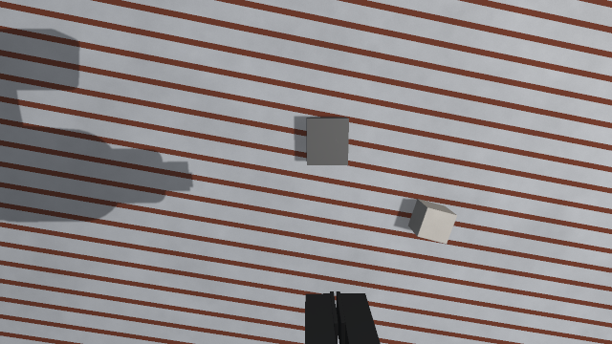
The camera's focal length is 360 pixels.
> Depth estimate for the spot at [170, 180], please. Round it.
34 centimetres.
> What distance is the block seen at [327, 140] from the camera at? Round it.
31 centimetres.
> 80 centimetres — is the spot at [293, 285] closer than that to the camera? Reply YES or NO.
YES.
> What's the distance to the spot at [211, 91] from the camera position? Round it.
32 centimetres.
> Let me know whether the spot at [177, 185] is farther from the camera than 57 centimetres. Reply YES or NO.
NO.
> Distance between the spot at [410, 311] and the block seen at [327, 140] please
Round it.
20 centimetres.
